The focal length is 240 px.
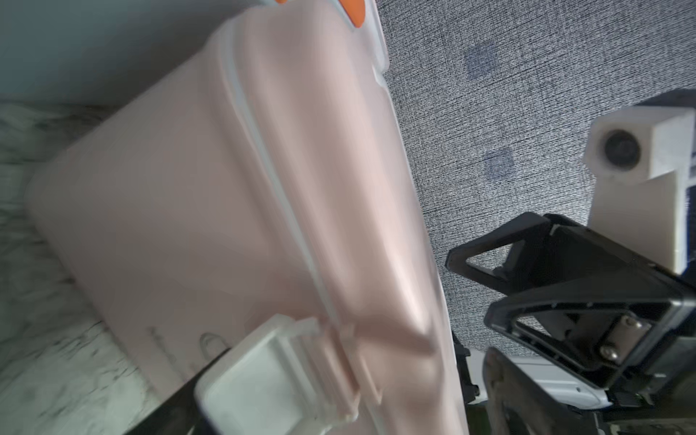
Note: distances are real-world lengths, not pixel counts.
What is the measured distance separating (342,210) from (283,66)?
0.036m

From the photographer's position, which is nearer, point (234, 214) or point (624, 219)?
point (234, 214)

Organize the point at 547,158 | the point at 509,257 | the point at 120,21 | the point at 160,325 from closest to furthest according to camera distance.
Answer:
the point at 120,21 < the point at 160,325 < the point at 509,257 < the point at 547,158

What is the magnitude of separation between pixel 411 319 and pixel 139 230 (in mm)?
106

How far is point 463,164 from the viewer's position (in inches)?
24.05

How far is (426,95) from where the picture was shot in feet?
2.011

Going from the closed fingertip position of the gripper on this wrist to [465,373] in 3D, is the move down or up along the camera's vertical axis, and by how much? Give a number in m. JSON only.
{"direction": "down", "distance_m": 0.144}

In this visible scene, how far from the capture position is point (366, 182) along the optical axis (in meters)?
0.067

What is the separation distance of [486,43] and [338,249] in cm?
69.9

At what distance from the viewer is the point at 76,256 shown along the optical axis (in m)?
0.107

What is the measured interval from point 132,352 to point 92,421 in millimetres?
26

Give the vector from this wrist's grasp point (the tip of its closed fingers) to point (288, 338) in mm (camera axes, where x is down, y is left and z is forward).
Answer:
(-16, 21, -19)

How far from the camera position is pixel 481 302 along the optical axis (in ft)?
2.083

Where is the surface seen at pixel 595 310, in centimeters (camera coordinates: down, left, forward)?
(4.2, -12.0, 12.2)

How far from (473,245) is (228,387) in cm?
16.3

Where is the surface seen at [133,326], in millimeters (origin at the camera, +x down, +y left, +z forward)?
(46, 104, 114)

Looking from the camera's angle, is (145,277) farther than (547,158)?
No

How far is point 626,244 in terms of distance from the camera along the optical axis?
5.41 inches

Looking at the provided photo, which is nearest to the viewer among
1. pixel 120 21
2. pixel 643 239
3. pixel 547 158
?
pixel 120 21

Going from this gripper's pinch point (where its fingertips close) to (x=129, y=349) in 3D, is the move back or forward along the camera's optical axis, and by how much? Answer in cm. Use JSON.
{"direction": "forward", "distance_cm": 2.7}

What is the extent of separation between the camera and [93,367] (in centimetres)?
11.3

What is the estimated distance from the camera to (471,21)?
22.22 inches

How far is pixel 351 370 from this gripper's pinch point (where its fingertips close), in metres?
0.013

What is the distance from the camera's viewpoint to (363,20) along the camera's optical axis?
6.64 inches

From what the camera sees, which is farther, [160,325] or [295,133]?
[160,325]

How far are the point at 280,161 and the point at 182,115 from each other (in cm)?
3.3

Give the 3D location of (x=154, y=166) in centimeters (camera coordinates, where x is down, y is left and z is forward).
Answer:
(-1.7, 6.5, 7.9)
